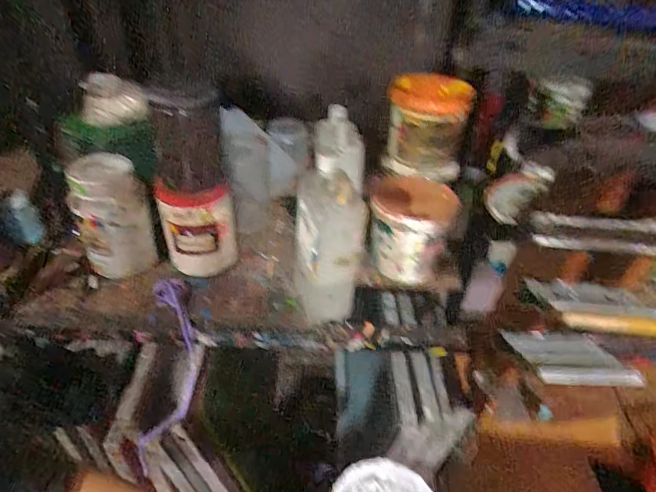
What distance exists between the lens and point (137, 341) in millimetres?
626

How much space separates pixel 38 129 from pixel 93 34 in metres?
0.18

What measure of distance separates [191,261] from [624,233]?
0.54 m

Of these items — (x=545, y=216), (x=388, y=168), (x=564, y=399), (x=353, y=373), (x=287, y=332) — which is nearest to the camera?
(x=545, y=216)

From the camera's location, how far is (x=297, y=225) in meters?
0.58

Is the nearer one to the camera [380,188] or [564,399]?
[380,188]

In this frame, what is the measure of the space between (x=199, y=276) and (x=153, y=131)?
0.743ft

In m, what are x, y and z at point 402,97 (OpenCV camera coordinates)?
(0.116, -0.233, 0.678)

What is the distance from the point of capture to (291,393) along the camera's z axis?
912mm

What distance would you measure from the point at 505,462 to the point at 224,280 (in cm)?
97.7

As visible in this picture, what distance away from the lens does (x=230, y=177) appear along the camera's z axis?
737 mm

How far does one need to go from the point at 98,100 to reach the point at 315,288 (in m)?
0.44

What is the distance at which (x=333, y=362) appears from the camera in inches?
34.49

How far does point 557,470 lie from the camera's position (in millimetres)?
1116

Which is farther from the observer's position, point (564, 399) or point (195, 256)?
point (564, 399)

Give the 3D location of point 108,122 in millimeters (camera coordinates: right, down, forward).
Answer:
(-345, -194, 680)

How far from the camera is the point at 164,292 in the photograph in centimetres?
62.4

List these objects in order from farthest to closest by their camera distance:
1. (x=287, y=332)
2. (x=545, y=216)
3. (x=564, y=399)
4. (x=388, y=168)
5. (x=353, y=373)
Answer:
(x=564, y=399), (x=353, y=373), (x=388, y=168), (x=287, y=332), (x=545, y=216)

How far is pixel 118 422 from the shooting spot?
64.7 centimetres

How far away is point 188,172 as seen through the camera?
2.116ft

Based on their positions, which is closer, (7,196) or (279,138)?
(7,196)

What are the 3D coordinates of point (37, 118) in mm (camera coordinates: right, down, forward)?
(-456, -200, 680)

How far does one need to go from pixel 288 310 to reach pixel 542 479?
93.1 centimetres
